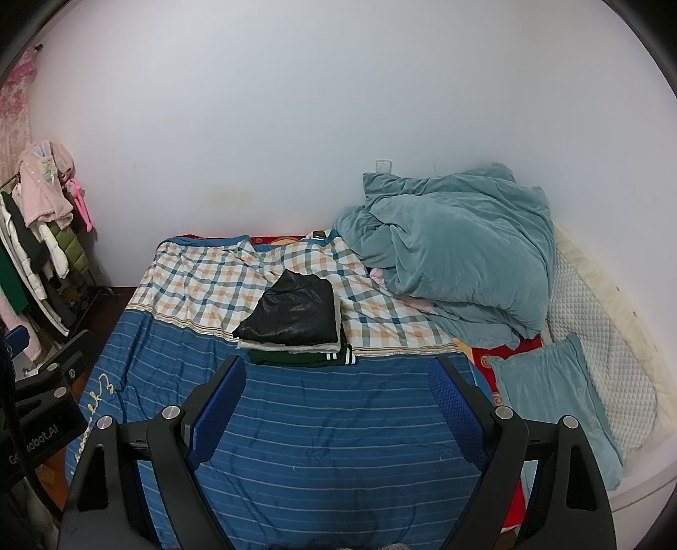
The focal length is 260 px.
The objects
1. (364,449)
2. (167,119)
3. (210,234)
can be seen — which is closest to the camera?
(364,449)

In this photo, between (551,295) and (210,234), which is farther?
(210,234)

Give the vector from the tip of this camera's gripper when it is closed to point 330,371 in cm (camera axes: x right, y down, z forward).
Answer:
(-2.0, 24.4, 76.9)

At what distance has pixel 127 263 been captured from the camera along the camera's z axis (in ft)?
5.172

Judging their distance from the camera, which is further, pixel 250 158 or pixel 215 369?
pixel 250 158

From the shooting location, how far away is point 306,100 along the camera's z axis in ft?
3.287

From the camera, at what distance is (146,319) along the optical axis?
967 mm

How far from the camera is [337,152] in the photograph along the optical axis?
3.933 feet

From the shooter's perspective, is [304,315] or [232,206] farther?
[232,206]

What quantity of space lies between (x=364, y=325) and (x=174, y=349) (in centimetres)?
78.5

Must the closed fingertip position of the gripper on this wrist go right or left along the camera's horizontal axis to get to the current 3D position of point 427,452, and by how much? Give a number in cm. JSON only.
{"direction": "right", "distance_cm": 28.1}

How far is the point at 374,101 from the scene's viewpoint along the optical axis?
3.308 feet

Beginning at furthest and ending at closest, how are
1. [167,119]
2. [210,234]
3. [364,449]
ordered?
[210,234] → [167,119] → [364,449]

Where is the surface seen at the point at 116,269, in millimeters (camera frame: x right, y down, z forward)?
(-1837, -186, 1604)

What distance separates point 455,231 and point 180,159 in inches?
56.42

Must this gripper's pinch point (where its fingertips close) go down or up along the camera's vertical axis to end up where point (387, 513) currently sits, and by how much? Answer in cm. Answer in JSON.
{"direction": "down", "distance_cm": 57.5}

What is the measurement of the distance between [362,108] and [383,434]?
1369 mm

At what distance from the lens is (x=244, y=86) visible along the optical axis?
0.916 metres

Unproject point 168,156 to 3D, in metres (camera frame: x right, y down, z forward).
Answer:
(-0.951, -0.769, 1.107)

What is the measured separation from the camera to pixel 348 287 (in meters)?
1.148

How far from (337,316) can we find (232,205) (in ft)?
3.131

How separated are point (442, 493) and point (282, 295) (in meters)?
0.831

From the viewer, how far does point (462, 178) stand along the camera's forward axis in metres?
1.085

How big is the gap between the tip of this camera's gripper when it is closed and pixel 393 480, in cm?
71.0

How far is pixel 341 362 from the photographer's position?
3.013 ft

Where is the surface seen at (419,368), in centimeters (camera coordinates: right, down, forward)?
(30.4, 28.1, 89.6)

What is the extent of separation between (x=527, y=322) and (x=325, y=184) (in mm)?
1179
